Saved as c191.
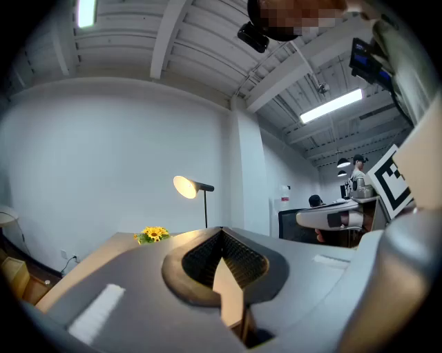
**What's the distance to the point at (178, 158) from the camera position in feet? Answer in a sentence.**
I'd say 4.1 feet.

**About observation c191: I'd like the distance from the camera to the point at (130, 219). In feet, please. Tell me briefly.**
Roughly 2.8 feet.

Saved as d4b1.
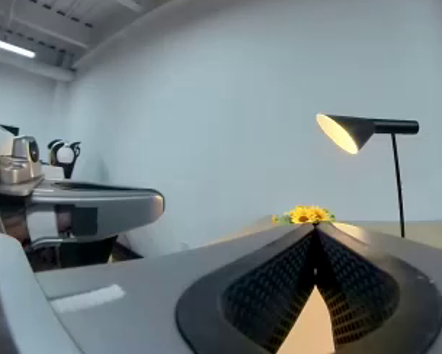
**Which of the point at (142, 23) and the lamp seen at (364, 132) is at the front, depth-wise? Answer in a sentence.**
It's the lamp seen at (364, 132).

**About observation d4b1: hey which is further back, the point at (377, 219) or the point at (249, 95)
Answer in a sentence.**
The point at (249, 95) is farther.

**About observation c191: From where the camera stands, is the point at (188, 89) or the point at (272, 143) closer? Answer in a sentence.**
I'd say the point at (188, 89).

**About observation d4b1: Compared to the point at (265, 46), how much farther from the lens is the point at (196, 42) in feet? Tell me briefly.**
Around 1.5 feet, I think.

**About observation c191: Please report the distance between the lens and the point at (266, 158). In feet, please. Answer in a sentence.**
The point at (266, 158) sits about 7.0 feet away.

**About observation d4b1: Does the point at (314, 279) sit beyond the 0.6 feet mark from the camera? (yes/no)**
No.

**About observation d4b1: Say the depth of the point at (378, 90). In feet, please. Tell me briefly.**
Depth: 3.1 feet.

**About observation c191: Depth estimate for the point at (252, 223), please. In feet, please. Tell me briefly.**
Somewhere near 4.3 feet.

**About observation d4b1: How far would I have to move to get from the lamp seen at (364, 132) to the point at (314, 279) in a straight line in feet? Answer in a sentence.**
I get 1.9 feet.

